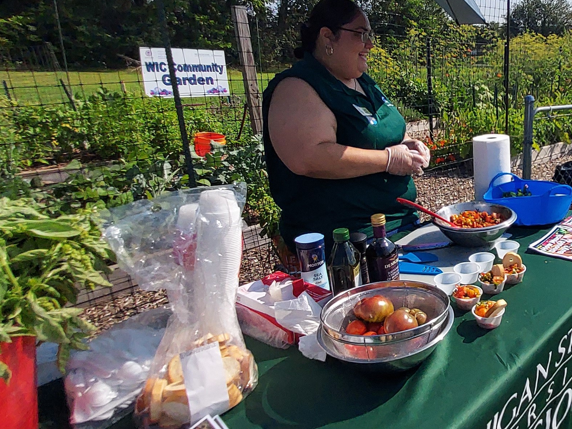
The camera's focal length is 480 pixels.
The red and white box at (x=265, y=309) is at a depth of 1099 mm.
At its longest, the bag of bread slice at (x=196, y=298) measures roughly 451 mm.
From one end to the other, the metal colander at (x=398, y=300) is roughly 279 mm.
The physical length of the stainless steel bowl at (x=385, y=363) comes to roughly 237 mm.
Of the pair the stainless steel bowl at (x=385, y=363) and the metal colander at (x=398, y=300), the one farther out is the metal colander.
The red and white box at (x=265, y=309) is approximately 193 mm in width.
